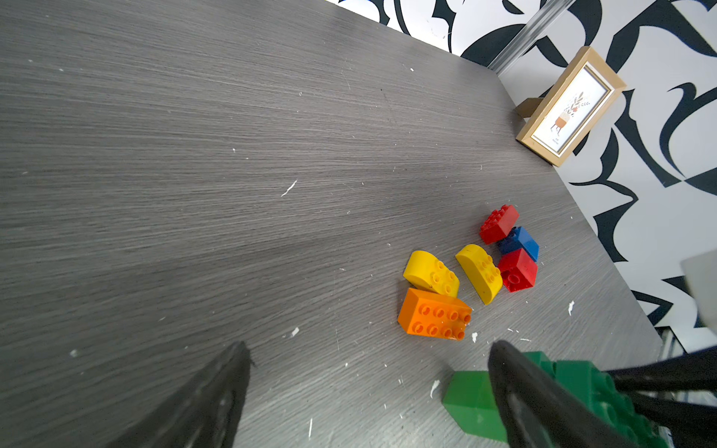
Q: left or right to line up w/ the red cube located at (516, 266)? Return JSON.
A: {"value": "right"}
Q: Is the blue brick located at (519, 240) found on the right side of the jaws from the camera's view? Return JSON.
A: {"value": true}
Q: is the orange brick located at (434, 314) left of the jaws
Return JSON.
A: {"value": false}
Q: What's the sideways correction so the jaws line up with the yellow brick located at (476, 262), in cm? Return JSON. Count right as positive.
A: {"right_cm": 13.0}
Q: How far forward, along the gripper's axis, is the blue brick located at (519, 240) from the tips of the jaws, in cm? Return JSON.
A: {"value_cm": 22.4}
